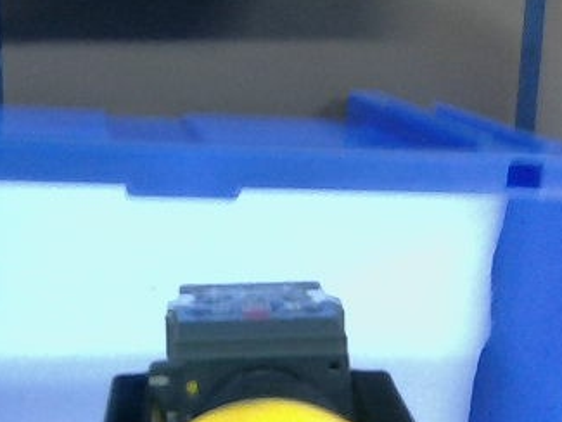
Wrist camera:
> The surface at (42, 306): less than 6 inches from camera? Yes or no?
No.
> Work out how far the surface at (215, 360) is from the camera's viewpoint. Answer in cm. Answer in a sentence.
The distance between the lens and the surface at (215, 360) is 16.5 centimetres.
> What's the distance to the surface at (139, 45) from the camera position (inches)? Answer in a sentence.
From where the picture was taken, the surface at (139, 45) is about 12.9 inches away.
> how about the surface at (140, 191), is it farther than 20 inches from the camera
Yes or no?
No.
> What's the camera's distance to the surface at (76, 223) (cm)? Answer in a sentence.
The surface at (76, 223) lies at roughly 31.5 centimetres from the camera.
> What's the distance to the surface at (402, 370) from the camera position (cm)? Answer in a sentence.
The surface at (402, 370) is at a depth of 36.5 centimetres.
